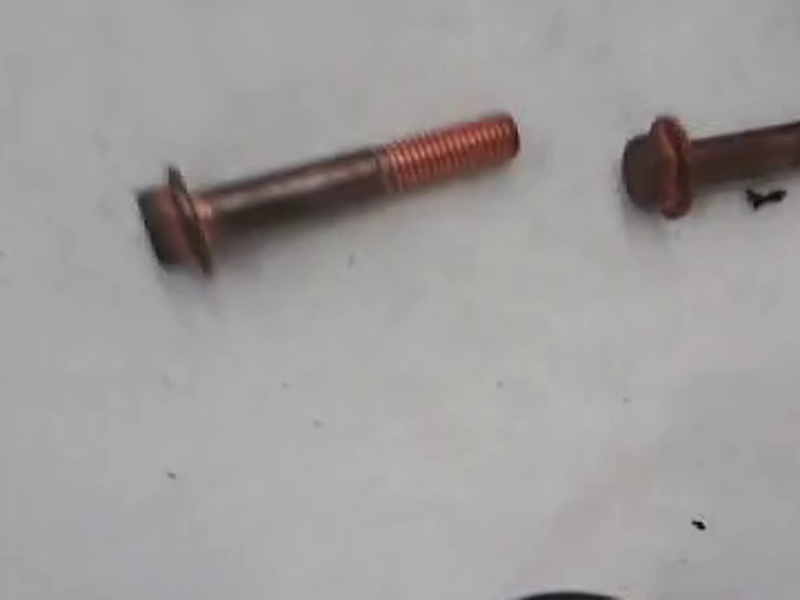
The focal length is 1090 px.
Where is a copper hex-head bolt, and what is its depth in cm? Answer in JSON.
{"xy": [190, 223], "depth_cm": 20.9}
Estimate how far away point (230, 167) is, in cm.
22.3
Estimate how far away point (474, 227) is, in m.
0.24
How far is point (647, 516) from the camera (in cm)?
25.5
